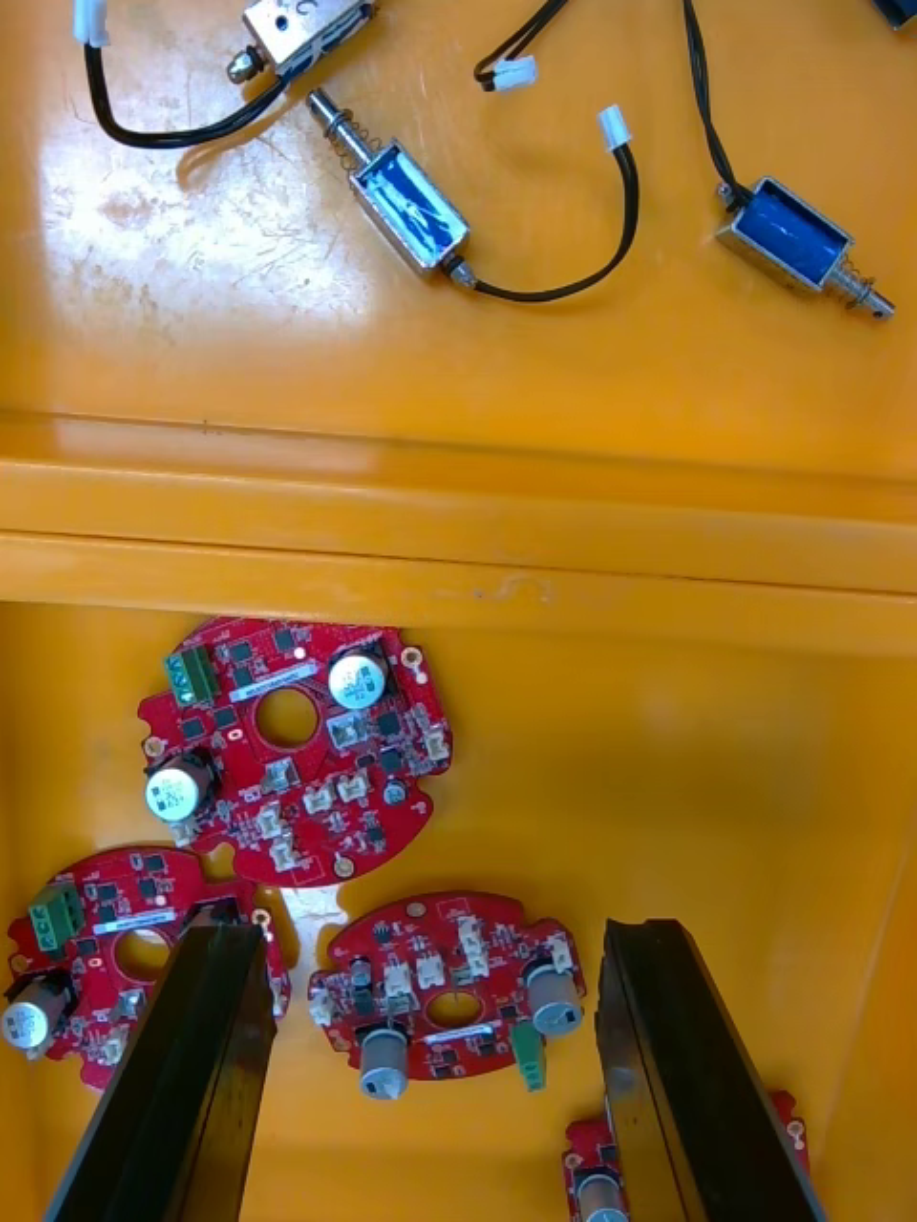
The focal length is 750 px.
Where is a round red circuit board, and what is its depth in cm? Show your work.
Pixel: (405, 951)
Edges: (309, 1001), (579, 971)
Span in pixels = √((579 − 309)² + (1001 − 971)²) = 272 px
True span ≈ 9.0 cm
Distance = focal length × true span ÷ span in pixels = 750 × 9.0 ÷ 272 = 24.8 cm
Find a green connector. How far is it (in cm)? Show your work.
Pixel: (56, 913)
Edges: (48, 886), (64, 941)
Span in pixels = √((64 − 48)² + (941 − 886)²) = 57 px
True span ≈ 1.8 cm
Distance = focal length × true span ÷ span in pixels = 750 × 1.8 ÷ 57 = 23.7 cm
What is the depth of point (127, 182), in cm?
19.6
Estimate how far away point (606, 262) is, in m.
0.20
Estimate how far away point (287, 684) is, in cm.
22.7
